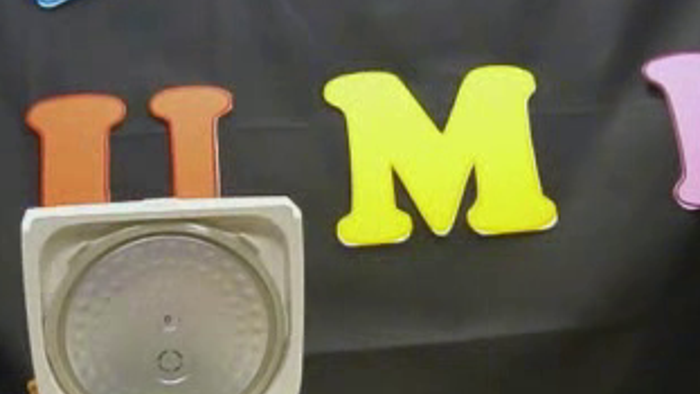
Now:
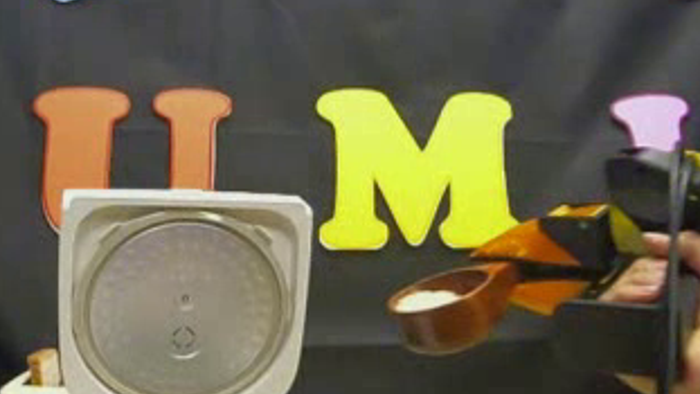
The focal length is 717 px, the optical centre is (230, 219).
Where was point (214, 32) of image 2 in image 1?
[210, 25]
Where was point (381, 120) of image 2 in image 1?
[395, 103]
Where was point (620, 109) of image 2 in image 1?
[652, 71]
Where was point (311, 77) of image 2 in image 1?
[316, 64]
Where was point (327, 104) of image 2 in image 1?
[335, 91]
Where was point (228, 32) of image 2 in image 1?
[224, 24]
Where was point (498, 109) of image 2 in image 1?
[520, 81]
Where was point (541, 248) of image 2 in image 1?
moved
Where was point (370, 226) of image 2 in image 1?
[391, 217]
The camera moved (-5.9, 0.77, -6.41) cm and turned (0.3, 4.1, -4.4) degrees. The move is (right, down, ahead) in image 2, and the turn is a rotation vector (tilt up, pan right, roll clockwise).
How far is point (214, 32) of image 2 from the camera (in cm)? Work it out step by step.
In image 1: (210, 25)
Lens distortion: too large to triangulate
Depth ≈ 117.7 cm
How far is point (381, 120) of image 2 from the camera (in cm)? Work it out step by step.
In image 1: (395, 103)
Lens distortion: too large to triangulate
Depth ≈ 117.4 cm
